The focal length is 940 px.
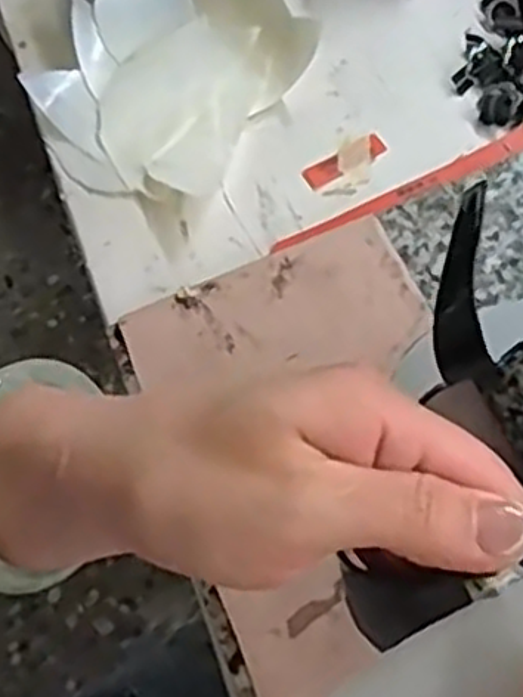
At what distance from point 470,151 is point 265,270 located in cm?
15.2

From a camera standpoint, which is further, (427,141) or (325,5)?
(325,5)

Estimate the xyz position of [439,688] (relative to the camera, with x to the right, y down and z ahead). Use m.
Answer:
(0.046, 0.087, 0.254)

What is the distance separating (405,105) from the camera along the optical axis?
0.564 metres

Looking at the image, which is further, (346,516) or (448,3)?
(448,3)

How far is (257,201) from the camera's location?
0.551m

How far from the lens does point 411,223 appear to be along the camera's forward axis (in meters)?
0.501

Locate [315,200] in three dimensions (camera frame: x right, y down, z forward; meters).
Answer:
(0.031, -0.087, 0.545)

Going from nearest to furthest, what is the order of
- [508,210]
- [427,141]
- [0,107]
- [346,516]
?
[346,516] → [508,210] → [427,141] → [0,107]

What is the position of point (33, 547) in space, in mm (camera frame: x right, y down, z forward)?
(-67, 58, 297)

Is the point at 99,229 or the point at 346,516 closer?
the point at 346,516

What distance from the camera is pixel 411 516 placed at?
233mm

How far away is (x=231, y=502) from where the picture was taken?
236mm

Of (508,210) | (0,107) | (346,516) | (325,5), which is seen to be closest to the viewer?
(346,516)

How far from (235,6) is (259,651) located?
1.278ft

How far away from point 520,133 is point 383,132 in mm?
83

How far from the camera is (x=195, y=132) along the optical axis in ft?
1.856

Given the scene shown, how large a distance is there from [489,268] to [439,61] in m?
0.167

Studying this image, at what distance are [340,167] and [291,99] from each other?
0.057 m

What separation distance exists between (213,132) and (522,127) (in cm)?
18.7

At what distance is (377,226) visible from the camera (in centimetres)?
49.4

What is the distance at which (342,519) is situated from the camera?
233mm

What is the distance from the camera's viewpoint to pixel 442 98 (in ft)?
1.843
